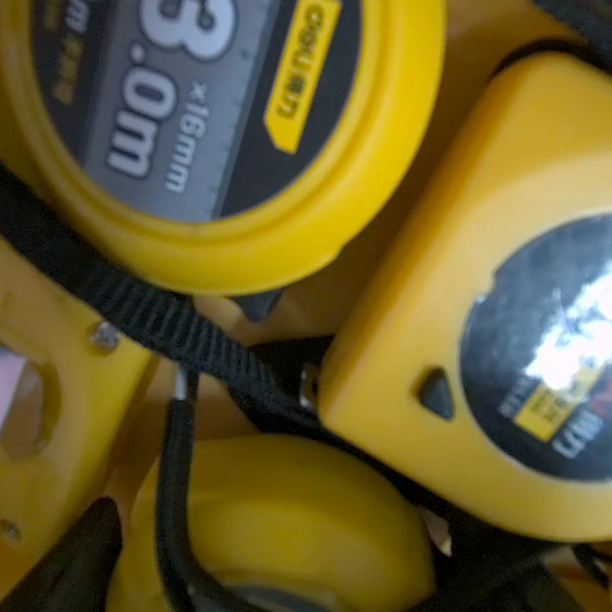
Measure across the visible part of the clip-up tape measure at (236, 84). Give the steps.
Real size ≈ 5.2 cm
Edge pixels: (5, 84), (437, 84)
Apparent size = 437 - 5 = 432 px
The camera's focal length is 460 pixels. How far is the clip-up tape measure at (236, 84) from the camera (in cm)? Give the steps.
Depth = focal length * real size / apparent size = 460 * 5.2 / 432 = 5.5 cm
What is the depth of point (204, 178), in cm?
5.5
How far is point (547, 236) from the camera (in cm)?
5.6
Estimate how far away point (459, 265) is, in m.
0.06
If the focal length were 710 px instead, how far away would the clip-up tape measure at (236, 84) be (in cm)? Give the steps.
Depth = focal length * real size / apparent size = 710 * 5.2 / 432 = 8.5 cm
